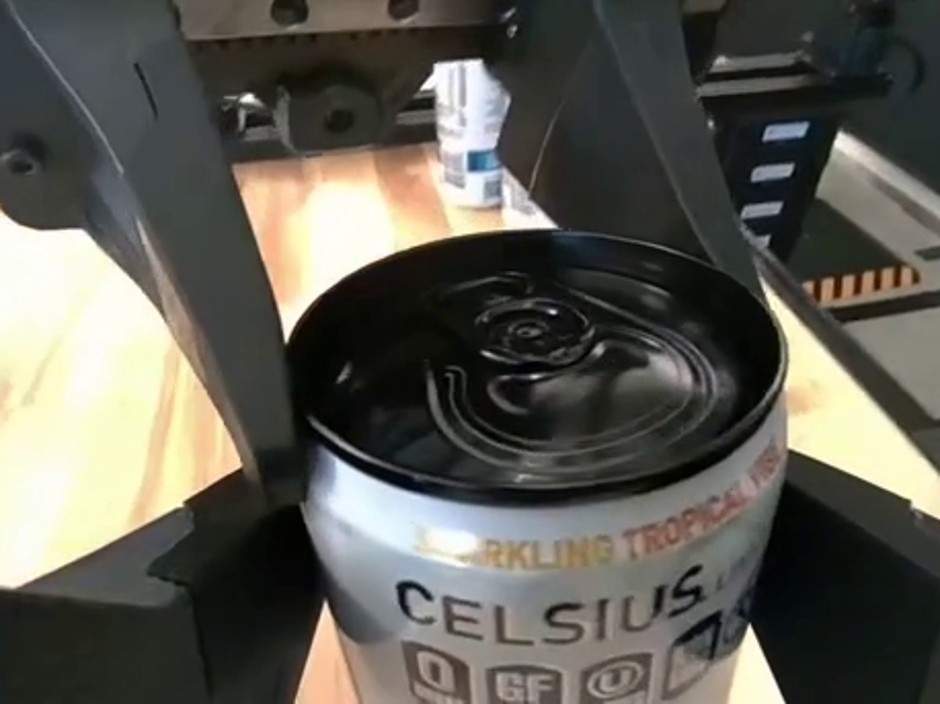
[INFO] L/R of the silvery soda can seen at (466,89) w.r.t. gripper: left
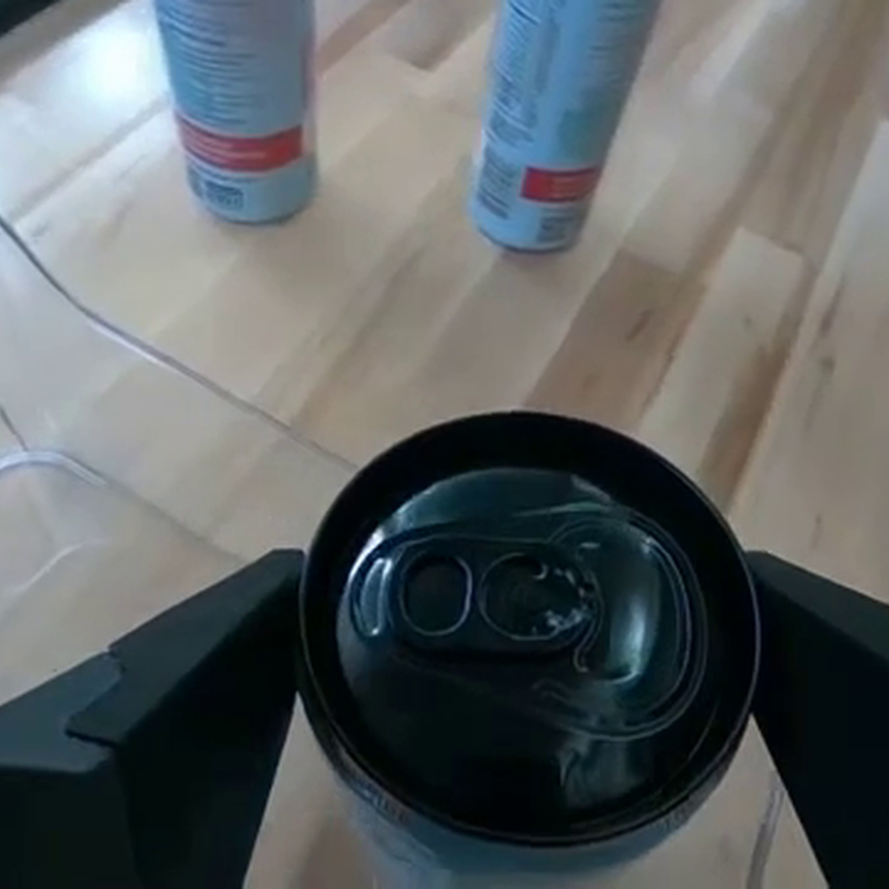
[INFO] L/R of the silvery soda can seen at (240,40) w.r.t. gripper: left
